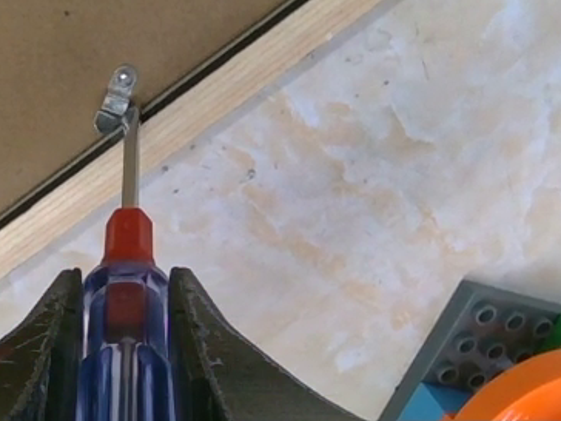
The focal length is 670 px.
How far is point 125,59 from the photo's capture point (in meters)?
0.203

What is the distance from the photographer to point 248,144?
24.3 cm

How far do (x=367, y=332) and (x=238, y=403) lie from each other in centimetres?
23.2

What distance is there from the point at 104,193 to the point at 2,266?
4.2 centimetres

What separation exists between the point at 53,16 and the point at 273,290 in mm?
141

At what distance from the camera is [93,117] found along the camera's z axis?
20.8 centimetres

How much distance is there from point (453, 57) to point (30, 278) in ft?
0.573

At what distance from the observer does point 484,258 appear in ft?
1.003

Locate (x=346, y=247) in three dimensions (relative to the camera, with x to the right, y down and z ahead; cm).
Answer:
(2.5, 1.5, 27.9)

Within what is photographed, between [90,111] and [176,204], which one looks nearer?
[90,111]

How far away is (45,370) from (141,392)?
40 millimetres

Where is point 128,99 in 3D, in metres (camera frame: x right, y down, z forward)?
(-0.049, -0.036, 0.209)

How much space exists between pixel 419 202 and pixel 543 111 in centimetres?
5.8

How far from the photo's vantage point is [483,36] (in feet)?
0.840

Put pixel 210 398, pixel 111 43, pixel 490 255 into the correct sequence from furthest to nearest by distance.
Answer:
1. pixel 490 255
2. pixel 111 43
3. pixel 210 398

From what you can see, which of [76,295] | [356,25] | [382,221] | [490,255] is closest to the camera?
[76,295]

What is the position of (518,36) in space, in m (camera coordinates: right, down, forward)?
(0.084, -0.064, 0.261)

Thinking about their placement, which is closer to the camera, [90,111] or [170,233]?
[90,111]

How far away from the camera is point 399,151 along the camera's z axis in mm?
267

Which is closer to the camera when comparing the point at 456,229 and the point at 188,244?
the point at 188,244

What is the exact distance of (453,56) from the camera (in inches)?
10.06

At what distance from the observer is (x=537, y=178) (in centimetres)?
29.5

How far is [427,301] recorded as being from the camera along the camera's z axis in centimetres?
30.6
